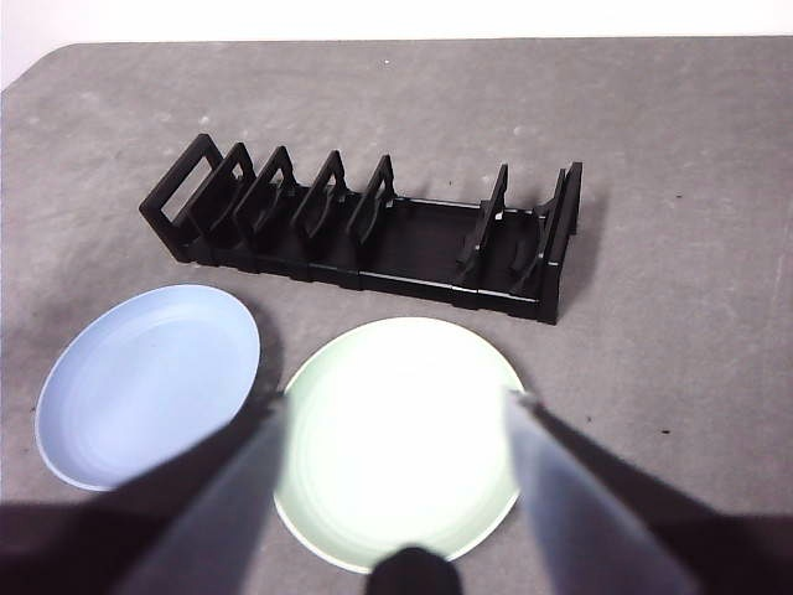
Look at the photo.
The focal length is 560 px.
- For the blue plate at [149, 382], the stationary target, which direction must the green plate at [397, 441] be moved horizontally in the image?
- left
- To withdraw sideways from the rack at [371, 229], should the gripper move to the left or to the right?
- right
